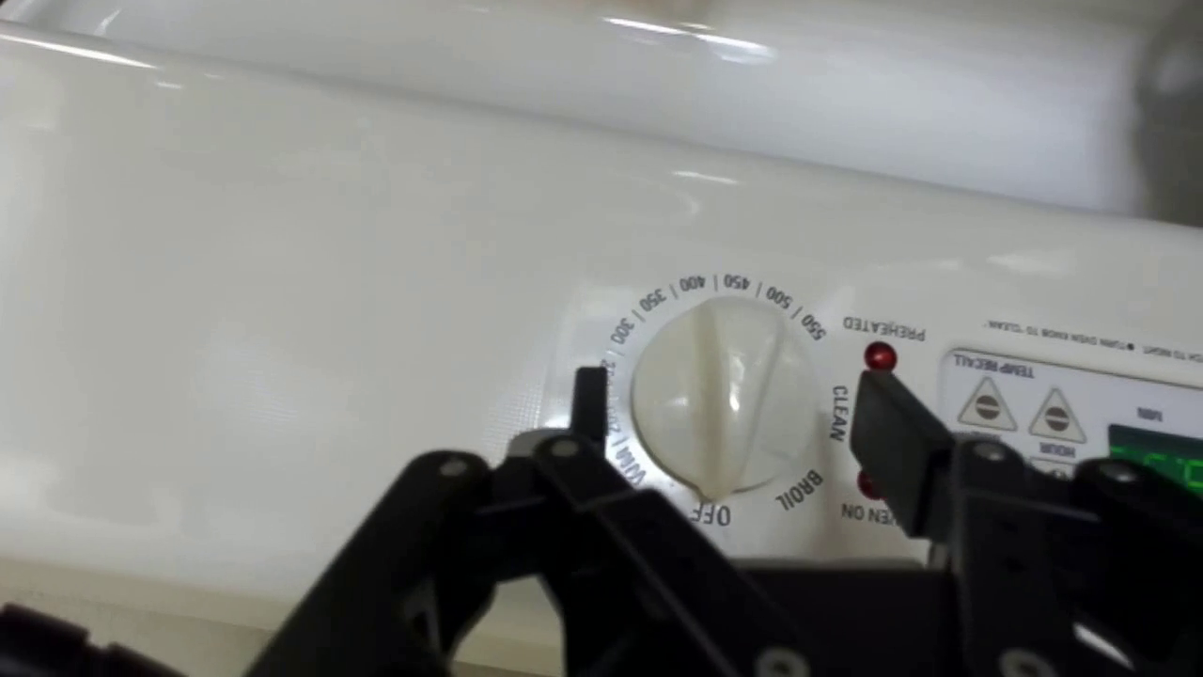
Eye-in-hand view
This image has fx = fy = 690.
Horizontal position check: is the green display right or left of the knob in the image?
right
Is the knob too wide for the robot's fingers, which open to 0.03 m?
yes
